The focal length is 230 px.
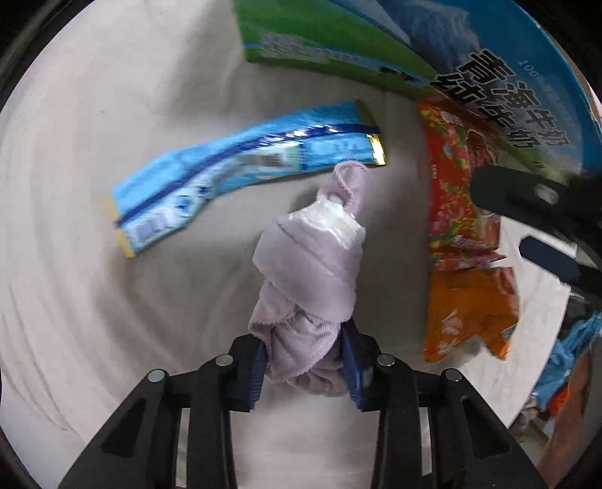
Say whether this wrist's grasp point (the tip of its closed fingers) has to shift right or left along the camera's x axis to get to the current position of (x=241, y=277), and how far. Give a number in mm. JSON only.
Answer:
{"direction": "left", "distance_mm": 31}

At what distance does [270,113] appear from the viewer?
0.108 m

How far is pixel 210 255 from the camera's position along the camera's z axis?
10.9 cm

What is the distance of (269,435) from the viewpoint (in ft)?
0.422

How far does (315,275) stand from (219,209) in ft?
0.191

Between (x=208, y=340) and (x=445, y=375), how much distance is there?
11.6 cm

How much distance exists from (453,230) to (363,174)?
0.062m

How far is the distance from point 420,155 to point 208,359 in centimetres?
17.4

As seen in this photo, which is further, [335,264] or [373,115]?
[373,115]

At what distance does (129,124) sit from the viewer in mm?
99

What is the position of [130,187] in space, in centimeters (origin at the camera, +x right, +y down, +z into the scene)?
(-9.9, -3.8, 10.1)

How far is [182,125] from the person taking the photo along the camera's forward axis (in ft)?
0.341

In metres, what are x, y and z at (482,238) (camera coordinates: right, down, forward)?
(0.106, -0.009, 0.106)

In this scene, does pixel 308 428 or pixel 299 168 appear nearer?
pixel 299 168

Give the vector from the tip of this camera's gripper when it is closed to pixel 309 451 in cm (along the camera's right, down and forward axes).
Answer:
(0.6, 12.4, 0.5)

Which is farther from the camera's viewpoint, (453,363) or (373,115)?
(453,363)

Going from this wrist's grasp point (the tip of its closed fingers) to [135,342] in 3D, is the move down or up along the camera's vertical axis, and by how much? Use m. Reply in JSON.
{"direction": "down", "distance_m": 0.021}

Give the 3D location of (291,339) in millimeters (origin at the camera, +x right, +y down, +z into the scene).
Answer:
(-5, 35, 89)

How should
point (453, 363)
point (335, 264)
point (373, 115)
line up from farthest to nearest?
point (453, 363)
point (373, 115)
point (335, 264)

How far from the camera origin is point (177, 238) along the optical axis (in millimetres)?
107

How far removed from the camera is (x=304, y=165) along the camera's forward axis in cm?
11.0

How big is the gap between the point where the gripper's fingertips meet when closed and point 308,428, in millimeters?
90

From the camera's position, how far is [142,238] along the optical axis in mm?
104

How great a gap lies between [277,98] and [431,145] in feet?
0.316

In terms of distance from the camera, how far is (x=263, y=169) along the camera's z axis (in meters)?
0.107

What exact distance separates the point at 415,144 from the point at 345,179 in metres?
0.058

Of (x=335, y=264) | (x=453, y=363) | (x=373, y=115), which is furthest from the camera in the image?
(x=453, y=363)
